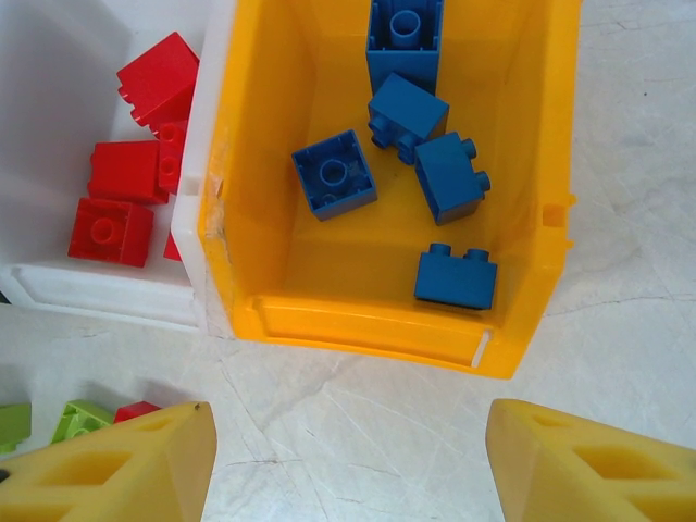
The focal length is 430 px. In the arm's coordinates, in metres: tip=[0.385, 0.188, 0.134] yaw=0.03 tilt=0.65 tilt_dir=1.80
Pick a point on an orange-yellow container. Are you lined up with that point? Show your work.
Orange-yellow container: at (306, 282)
Spot straight below the gripper: (385, 376)
Offset right in the picture ~ -0.038 m
Offset up in the picture ~ 0.047 m
Picture right, in the arm's axes = (cos(yaw), sin(yaw)) = (cos(0.03), sin(0.03)) = (1.000, 0.030)
Picture up, in the arm's axes = (-sin(yaw), cos(yaw)) = (-0.030, 1.000)
Move = offset right * picture right + offset up * picture up = -0.038 * (1.000, 0.030) + 0.047 * (-0.030, 1.000) = (-0.039, 0.046) m
Target = tip + move = (0.385, 0.188) + (-0.039, 0.046) = (0.346, 0.234) m
Length of the move = sqrt((-0.039)**2 + 0.046**2) = 0.060 m
Lined up (within 0.02 m)? 0.060 >= 0.02, so no
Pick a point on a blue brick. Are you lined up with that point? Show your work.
Blue brick: at (407, 116)
Spot straight below the gripper: (385, 376)
Offset right in the picture ~ 0.016 m
Offset up in the picture ~ 0.114 m
Picture right, in the arm's axes = (cos(yaw), sin(yaw)) = (cos(0.03), sin(0.03)) = (1.000, 0.030)
Picture up, in the arm's axes = (-sin(yaw), cos(yaw)) = (-0.030, 1.000)
Move = offset right * picture right + offset up * picture up = 0.016 * (1.000, 0.030) + 0.114 * (-0.030, 1.000) = (0.013, 0.114) m
Target = tip + move = (0.385, 0.188) + (0.013, 0.114) = (0.398, 0.302) m
Length of the move = sqrt(0.013**2 + 0.114**2) = 0.115 m
Lined up (within 0.02 m)? 0.115 >= 0.02, so no
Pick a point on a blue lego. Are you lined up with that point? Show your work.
Blue lego: at (332, 168)
Spot straight below the gripper: (385, 376)
Offset right in the picture ~ -0.020 m
Offset up in the picture ~ 0.098 m
Picture right, in the arm's axes = (cos(yaw), sin(yaw)) = (cos(0.03), sin(0.03)) = (1.000, 0.030)
Picture up, in the arm's axes = (-sin(yaw), cos(yaw)) = (-0.030, 1.000)
Move = offset right * picture right + offset up * picture up = -0.020 * (1.000, 0.030) + 0.098 * (-0.030, 1.000) = (-0.023, 0.097) m
Target = tip + move = (0.385, 0.188) + (-0.023, 0.097) = (0.362, 0.285) m
Length of the move = sqrt((-0.023)**2 + 0.097**2) = 0.100 m
Lined up (within 0.02 m)? 0.100 >= 0.02, so no
